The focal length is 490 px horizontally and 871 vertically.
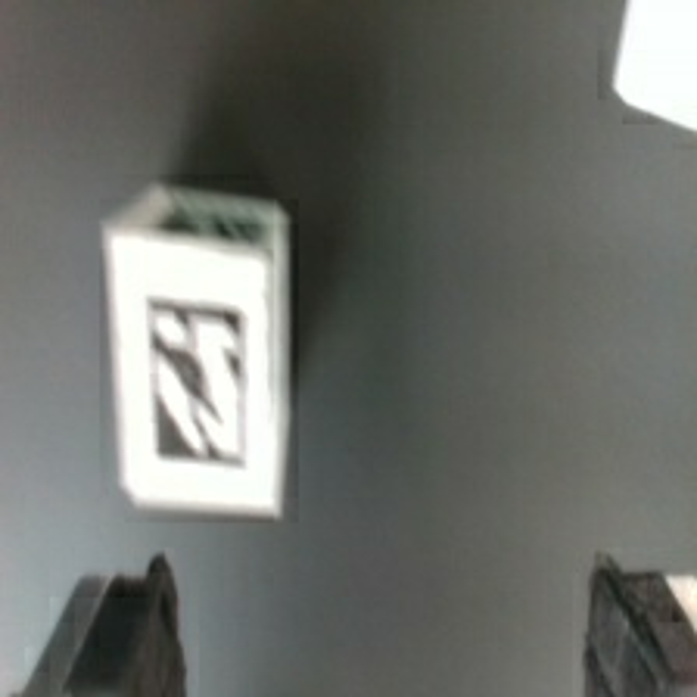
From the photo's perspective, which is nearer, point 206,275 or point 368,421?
point 206,275

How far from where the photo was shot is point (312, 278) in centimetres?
12.9

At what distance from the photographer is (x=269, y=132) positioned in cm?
12.3

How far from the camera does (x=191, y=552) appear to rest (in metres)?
0.141

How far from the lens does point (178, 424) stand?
109mm

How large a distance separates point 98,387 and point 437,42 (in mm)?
102

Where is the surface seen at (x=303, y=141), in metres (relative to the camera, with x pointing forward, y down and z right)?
(0.123, -0.028, -0.013)

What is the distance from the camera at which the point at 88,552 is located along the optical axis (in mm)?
141

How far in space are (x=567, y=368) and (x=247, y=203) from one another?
0.089 meters

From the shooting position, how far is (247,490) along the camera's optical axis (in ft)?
0.369

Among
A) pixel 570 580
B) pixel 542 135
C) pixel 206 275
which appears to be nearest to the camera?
pixel 206 275

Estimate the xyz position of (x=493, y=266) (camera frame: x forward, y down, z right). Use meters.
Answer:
(0.129, -0.011, 0.037)

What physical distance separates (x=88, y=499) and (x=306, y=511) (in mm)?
61

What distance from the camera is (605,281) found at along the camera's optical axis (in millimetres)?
131

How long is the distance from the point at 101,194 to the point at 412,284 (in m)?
0.080

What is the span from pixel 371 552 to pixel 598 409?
0.067m

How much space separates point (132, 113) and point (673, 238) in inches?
5.49

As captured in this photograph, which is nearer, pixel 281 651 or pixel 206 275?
pixel 206 275

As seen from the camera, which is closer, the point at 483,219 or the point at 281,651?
the point at 483,219

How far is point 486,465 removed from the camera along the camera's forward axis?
13.9cm

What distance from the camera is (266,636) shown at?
0.481ft

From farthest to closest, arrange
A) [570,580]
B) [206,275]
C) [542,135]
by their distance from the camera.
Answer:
[570,580] > [542,135] > [206,275]

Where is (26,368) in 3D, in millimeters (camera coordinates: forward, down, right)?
(131, 4, -87)
